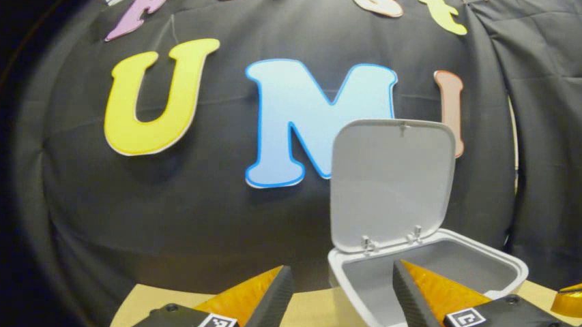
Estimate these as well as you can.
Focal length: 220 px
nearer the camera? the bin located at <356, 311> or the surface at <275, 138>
The bin located at <356, 311>.
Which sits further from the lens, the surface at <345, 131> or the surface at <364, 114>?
The surface at <364, 114>.
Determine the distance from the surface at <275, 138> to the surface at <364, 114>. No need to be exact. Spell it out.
Twenty-three centimetres.
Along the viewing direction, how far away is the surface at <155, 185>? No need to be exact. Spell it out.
Forty-seven centimetres.
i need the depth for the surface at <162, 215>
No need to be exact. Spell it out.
Forty-seven centimetres.
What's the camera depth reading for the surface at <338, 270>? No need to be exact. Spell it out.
Twenty-four centimetres.
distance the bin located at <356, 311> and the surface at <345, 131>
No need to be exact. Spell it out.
Twenty-three centimetres.
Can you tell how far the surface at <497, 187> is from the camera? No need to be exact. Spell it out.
Fifty-six centimetres.
